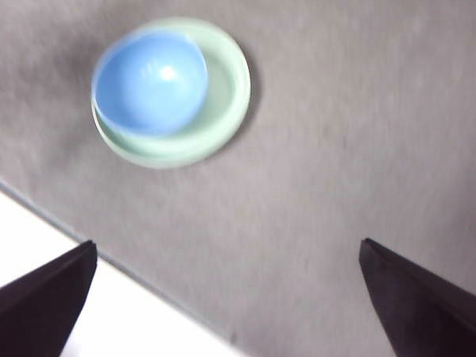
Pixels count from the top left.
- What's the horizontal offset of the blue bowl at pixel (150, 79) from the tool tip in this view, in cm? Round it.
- Should be 10cm to the left.
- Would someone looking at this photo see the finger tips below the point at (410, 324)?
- No.
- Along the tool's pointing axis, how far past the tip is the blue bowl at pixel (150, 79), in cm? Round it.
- It's 36cm.
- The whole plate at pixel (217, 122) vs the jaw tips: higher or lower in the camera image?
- The whole plate at pixel (217, 122) is higher in the camera image.
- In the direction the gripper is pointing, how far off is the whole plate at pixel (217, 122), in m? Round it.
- 0.32m or so.
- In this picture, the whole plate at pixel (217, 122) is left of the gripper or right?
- The answer is left.
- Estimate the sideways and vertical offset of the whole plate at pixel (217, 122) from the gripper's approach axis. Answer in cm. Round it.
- It's 1cm to the left and 4cm down in the gripper's frame.
